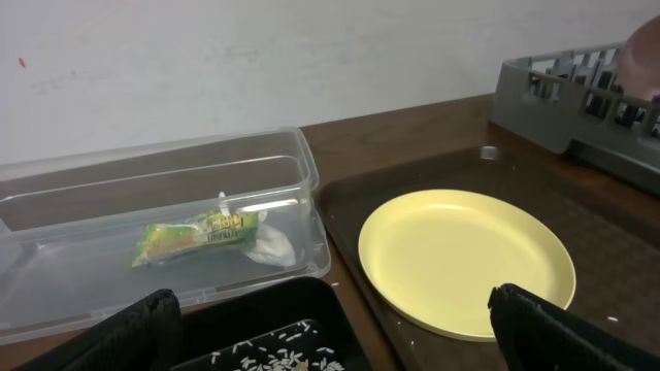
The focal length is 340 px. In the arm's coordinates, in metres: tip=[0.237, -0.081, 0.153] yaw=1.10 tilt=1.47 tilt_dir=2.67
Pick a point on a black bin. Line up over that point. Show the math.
Black bin: pixel (270, 316)
Where the gripper would land: below the picture
Error right in the picture ~ -0.052 m
Error up in the picture ~ 0.105 m
Picture right, in the arm's axes = (cos(yaw), sin(yaw)) = (cos(1.10), sin(1.10)) = (0.454, 0.891)
Picture up, in the arm's axes = (-sin(yaw), cos(yaw)) = (-0.891, 0.454)
Move = error right * picture right + error up * picture up = -0.052 * (0.454, 0.891) + 0.105 * (-0.891, 0.454) = (-0.117, 0.001) m
New position = tip + move = (0.237, -0.081) + (-0.117, 0.001) = (0.120, -0.080) m
Distance to move = sqrt((-0.117)**2 + 0.001**2) = 0.117 m
Already lined up (within 0.02 m)? 0.117 >= 0.02, so no
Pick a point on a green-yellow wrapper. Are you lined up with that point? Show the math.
Green-yellow wrapper: pixel (191, 239)
Where the gripper would land: below the picture
Error right in the picture ~ -0.143 m
Error up in the picture ~ 0.188 m
Picture right, in the arm's axes = (cos(yaw), sin(yaw)) = (cos(1.10), sin(1.10)) = (0.454, 0.891)
Picture up, in the arm's axes = (-sin(yaw), cos(yaw)) = (-0.891, 0.454)
Move = error right * picture right + error up * picture up = -0.143 * (0.454, 0.891) + 0.188 * (-0.891, 0.454) = (-0.232, -0.042) m
New position = tip + move = (0.237, -0.081) + (-0.232, -0.042) = (0.005, -0.123) m
Distance to move = sqrt((-0.232)**2 + (-0.042)**2) = 0.236 m
Lined up (within 0.02 m)? 0.236 >= 0.02, so no
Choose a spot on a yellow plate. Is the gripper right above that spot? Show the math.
Yellow plate: pixel (465, 257)
Where the gripper would land: below the picture
Error right in the picture ~ 0.125 m
Error up in the picture ~ 0.174 m
Picture right, in the arm's axes = (cos(yaw), sin(yaw)) = (cos(1.10), sin(1.10)) = (0.454, 0.891)
Picture up, in the arm's axes = (-sin(yaw), cos(yaw)) = (-0.891, 0.454)
Move = error right * picture right + error up * picture up = 0.125 * (0.454, 0.891) + 0.174 * (-0.891, 0.454) = (-0.098, 0.190) m
New position = tip + move = (0.237, -0.081) + (-0.098, 0.190) = (0.139, 0.109) m
Distance to move = sqrt((-0.098)**2 + 0.190**2) = 0.214 m
Lined up (within 0.02 m)? 0.214 >= 0.02, so no
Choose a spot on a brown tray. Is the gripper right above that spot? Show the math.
Brown tray: pixel (619, 237)
Where the gripper would land: below the picture
Error right in the picture ~ 0.286 m
Error up in the picture ~ 0.193 m
Picture right, in the arm's axes = (cos(yaw), sin(yaw)) = (cos(1.10), sin(1.10)) = (0.454, 0.891)
Picture up, in the arm's axes = (-sin(yaw), cos(yaw)) = (-0.891, 0.454)
Move = error right * picture right + error up * picture up = 0.286 * (0.454, 0.891) + 0.193 * (-0.891, 0.454) = (-0.042, 0.342) m
New position = tip + move = (0.237, -0.081) + (-0.042, 0.342) = (0.195, 0.261) m
Distance to move = sqrt((-0.042)**2 + 0.342**2) = 0.345 m
Lined up (within 0.02 m)? 0.345 >= 0.02, so no
